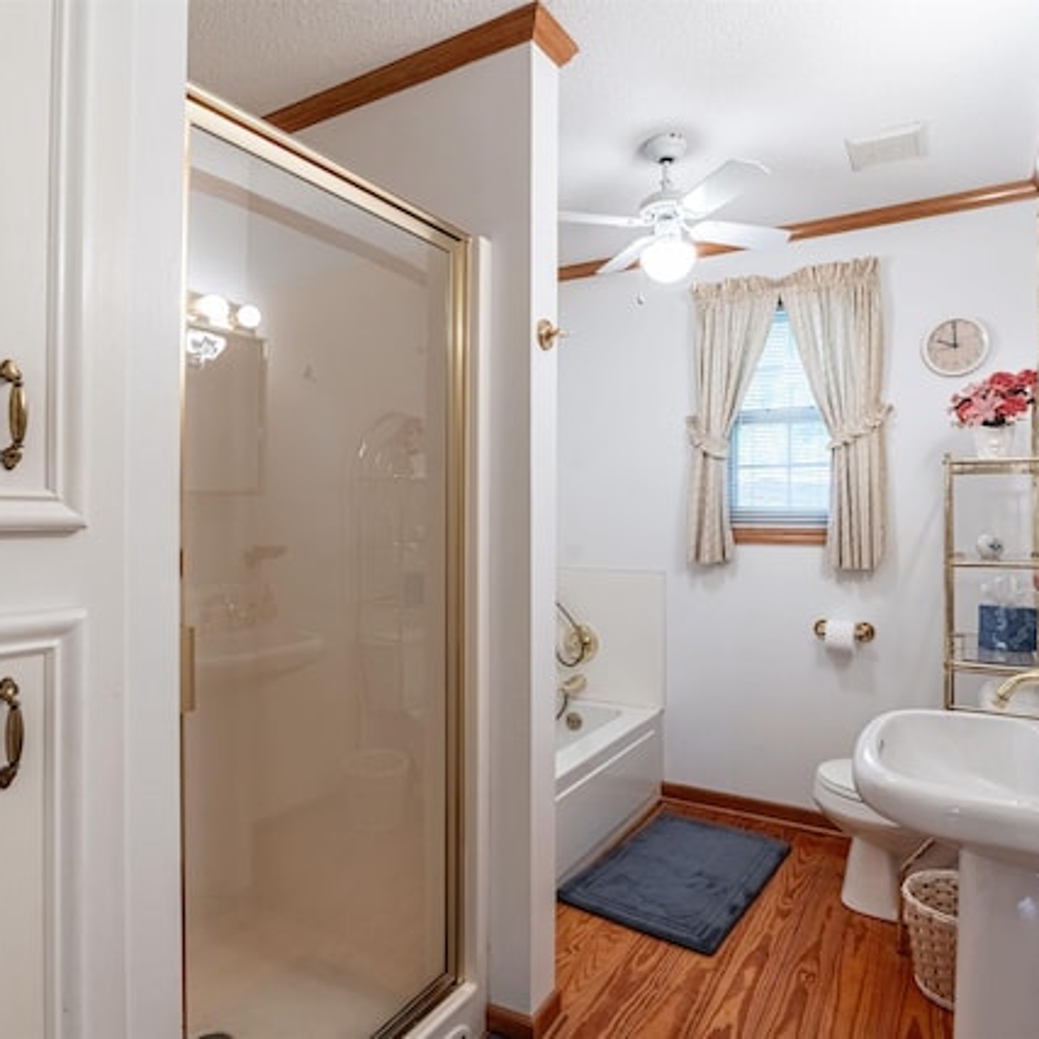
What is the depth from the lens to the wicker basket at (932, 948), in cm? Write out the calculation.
Edge pixels: (934, 868), (934, 1004)
True span parallel to the image plane: about 35.2 cm
Span in the image = 1004 - 868 = 136 px
Focal length: about 730 px
Depth = focal length * true span / span in the image = 730 * 35.2 / 136 = 188.9 cm
